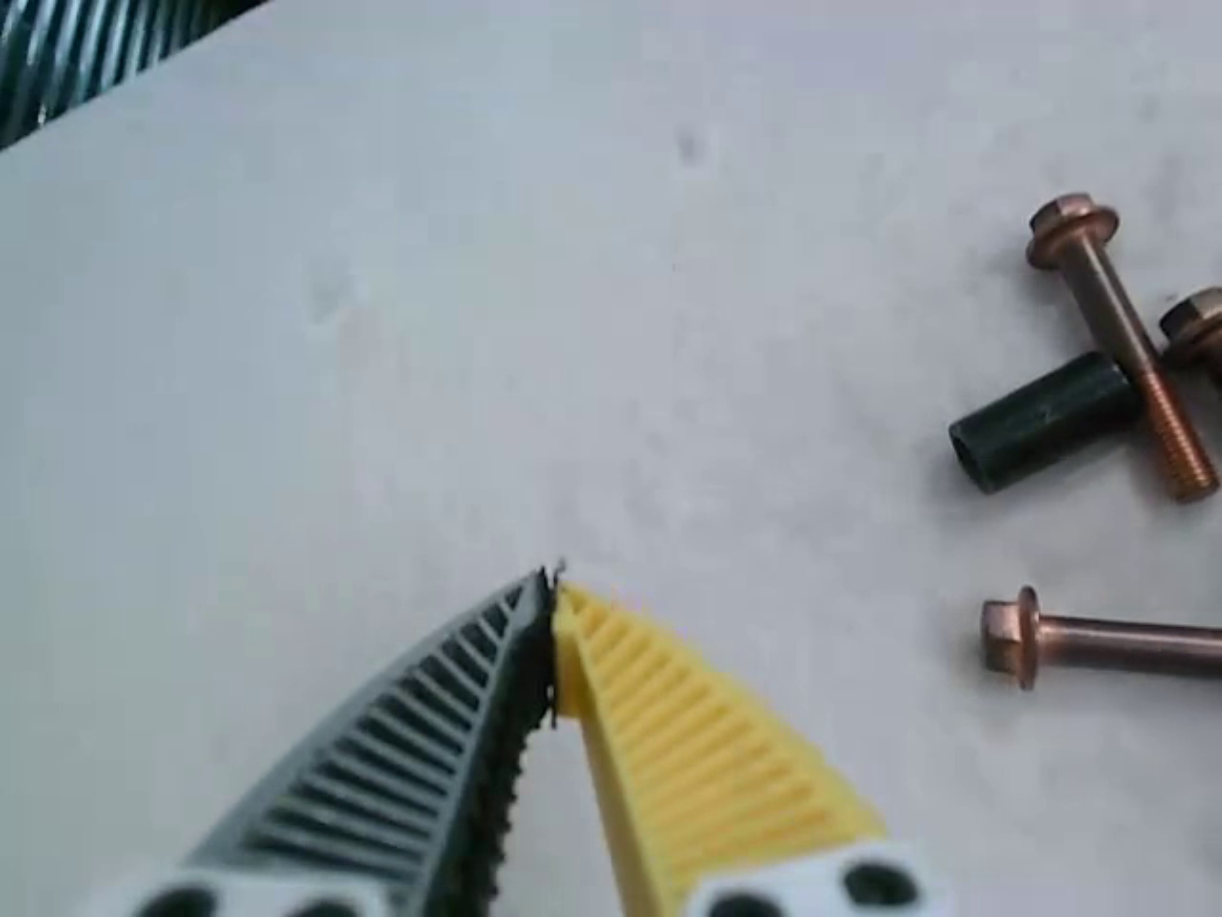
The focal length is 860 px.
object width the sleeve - 1.8 centimeters
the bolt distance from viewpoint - 17.6 centimeters
